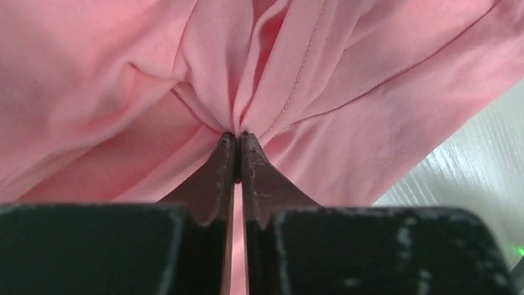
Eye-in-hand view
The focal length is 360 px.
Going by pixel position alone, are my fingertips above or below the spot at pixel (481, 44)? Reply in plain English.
The fingertips appear below the spot at pixel (481, 44) in the 2D image.

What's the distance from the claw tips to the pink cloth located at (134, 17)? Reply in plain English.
roughly 6.5cm

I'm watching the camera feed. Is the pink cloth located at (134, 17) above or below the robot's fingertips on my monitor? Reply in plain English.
The pink cloth located at (134, 17) appears above the robot's fingertips in the photo.

